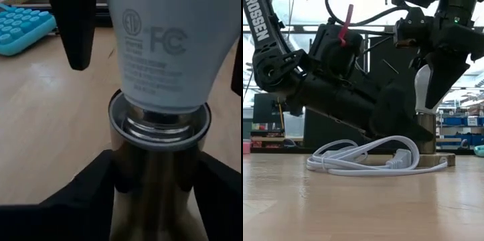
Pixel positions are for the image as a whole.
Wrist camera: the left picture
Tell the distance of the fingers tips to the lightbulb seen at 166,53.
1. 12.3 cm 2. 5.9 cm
2.

